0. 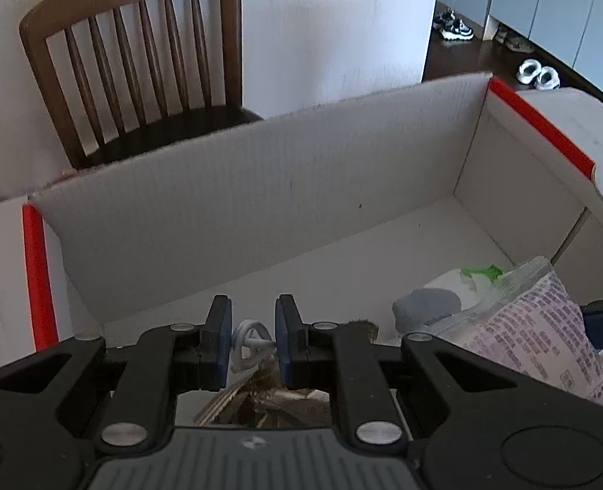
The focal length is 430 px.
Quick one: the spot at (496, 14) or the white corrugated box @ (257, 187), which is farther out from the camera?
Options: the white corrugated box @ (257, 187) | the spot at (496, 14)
the spot at (496, 14)
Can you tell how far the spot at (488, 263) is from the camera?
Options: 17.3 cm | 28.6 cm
28.6 cm
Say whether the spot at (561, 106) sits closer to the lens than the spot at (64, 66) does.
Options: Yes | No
Yes
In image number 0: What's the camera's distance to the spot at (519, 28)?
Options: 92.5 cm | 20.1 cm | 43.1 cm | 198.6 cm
198.6 cm
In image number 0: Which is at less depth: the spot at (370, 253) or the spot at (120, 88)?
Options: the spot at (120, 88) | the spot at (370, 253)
the spot at (370, 253)
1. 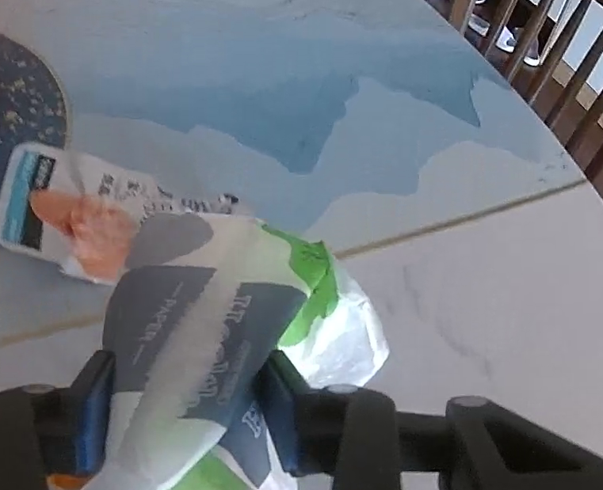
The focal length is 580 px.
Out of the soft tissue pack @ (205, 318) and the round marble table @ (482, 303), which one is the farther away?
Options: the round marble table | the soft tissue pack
the round marble table
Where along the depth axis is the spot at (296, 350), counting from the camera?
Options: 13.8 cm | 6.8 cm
13.8 cm
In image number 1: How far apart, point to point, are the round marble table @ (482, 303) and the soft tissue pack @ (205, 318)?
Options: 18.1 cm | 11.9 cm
18.1 cm
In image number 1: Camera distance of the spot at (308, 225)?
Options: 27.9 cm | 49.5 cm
27.9 cm
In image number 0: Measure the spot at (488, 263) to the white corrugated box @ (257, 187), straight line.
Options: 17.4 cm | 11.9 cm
17.4 cm
